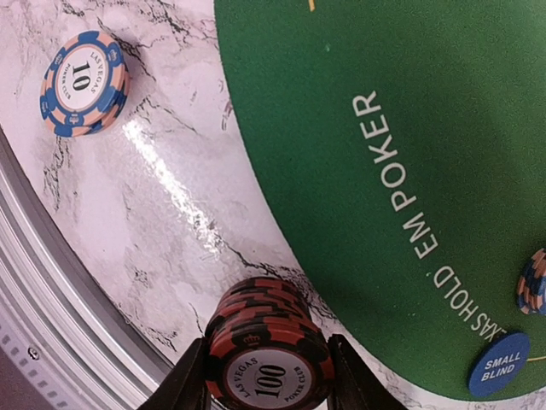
Question: Is the point at 238,289 more remote from the camera than the point at 191,370? Format: JSON
Answer: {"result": true}

Question: Distance between the point at 191,370 and the point at 223,36 please
Give it in inches. Format: JSON
Answer: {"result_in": 4.5}

Question: For the point at 231,378 and the point at 174,266, which is farther from the camera? Format: JSON
Answer: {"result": "point at 174,266"}

Question: how far is the point at 238,289 from the point at 310,325 in real life
Give it in inches. Format: JSON
Answer: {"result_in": 1.4}

Question: Could you estimate how far the point at 431,231 is from the camera, in inches? Format: JSON
Answer: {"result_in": 4.3}

